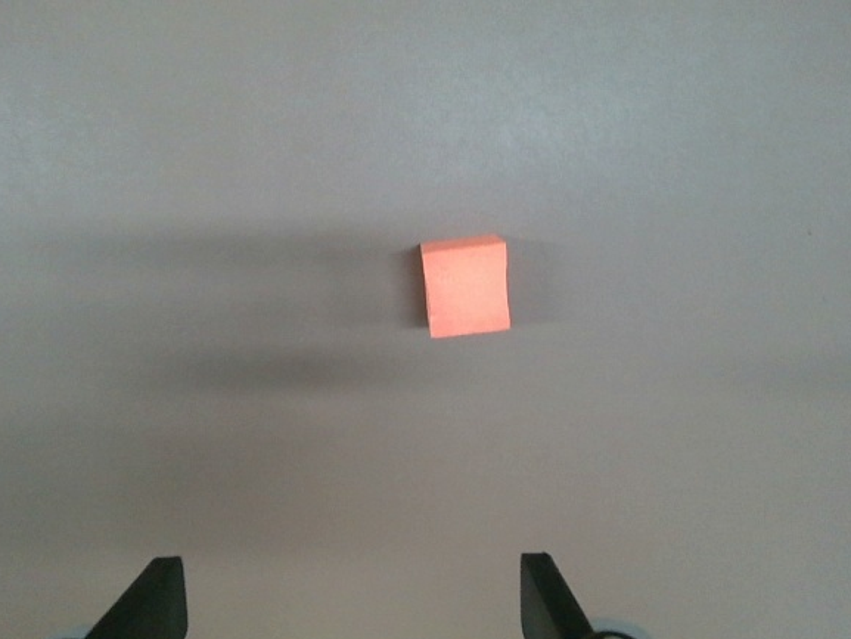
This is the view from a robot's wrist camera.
If we only count the gripper's forward direction, how far is the orange block located at (x=468, y=288) from the fingertips? (in inches)
9.9 in
What two moves in the plane perpendicular to the gripper's axis would put the TCP in line with the orange block located at (x=468, y=288)? (in inches)
2.7 in to the right / 3.1 in up
